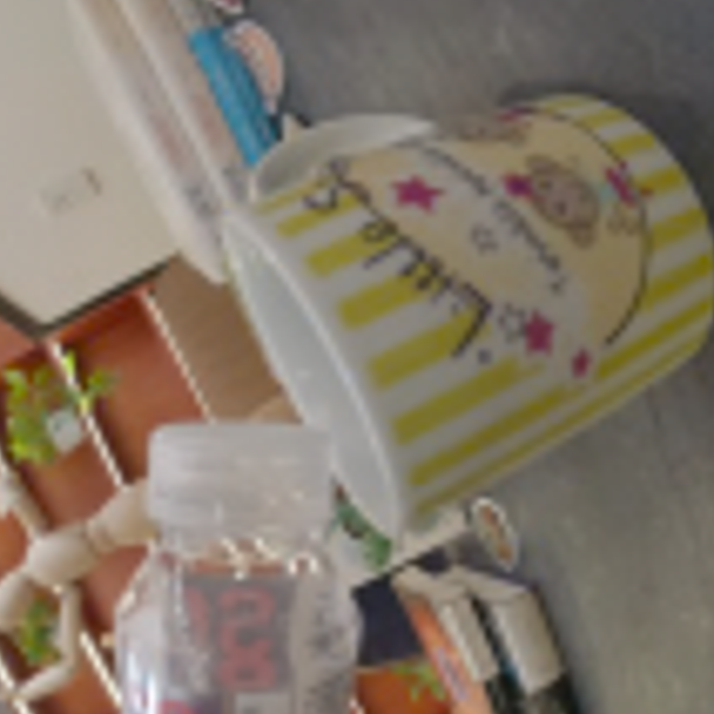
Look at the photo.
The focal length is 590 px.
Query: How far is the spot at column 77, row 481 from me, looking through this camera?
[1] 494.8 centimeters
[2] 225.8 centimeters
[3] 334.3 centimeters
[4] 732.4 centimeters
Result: [2] 225.8 centimeters
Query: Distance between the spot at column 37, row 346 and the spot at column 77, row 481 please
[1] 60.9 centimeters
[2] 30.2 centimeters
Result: [1] 60.9 centimeters
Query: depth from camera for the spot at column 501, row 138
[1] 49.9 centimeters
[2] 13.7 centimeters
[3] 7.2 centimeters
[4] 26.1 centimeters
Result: [2] 13.7 centimeters
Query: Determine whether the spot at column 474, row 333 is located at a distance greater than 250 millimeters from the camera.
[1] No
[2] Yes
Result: [1] No
